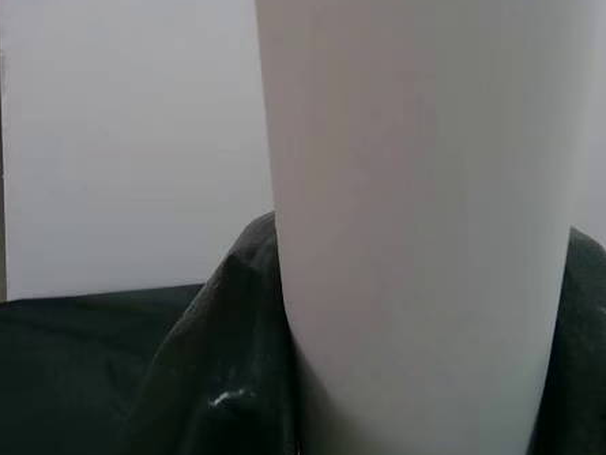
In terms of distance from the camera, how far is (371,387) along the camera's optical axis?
6.0 centimetres

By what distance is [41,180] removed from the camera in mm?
405

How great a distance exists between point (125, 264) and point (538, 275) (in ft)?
1.40

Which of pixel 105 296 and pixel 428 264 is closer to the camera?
pixel 428 264

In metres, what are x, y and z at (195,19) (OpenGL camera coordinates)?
(-0.079, 0.153, -0.406)

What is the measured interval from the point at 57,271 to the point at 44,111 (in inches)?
4.71

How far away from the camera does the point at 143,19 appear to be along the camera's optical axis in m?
0.39

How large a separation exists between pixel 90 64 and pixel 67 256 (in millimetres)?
143

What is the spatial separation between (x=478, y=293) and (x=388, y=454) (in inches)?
0.88

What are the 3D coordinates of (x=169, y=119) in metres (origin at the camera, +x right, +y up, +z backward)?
(-0.100, 0.082, -0.425)

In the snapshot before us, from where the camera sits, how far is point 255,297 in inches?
2.53

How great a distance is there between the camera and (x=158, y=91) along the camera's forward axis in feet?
1.36

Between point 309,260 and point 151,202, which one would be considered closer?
point 309,260

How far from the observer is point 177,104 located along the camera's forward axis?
423mm

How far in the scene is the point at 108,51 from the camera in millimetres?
393

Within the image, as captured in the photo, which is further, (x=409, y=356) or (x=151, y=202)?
(x=151, y=202)

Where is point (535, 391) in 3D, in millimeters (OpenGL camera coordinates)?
(27, -19, -62)

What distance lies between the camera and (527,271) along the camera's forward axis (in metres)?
0.06

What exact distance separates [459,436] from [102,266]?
0.42 metres

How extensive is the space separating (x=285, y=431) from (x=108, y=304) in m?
0.42

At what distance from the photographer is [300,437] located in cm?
7.2
